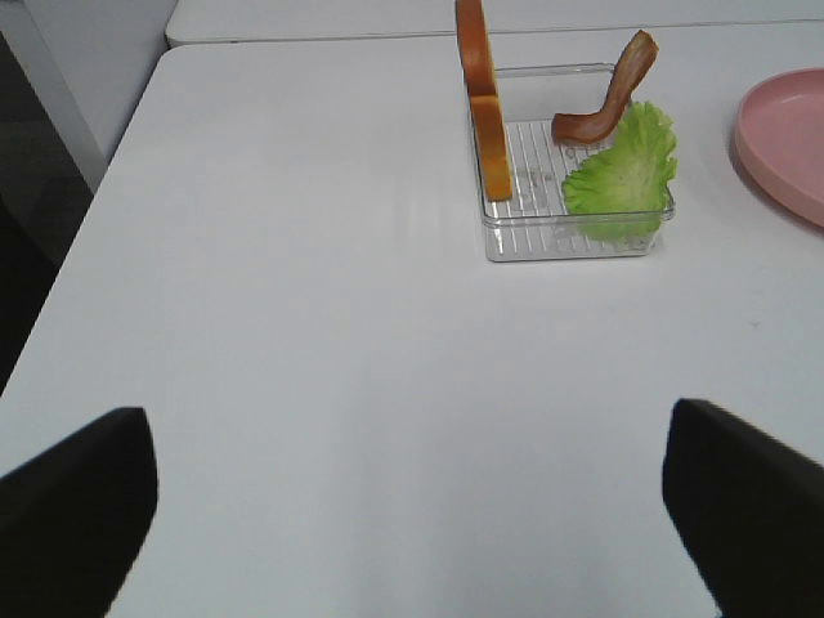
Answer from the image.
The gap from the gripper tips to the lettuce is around 17.1 inches.
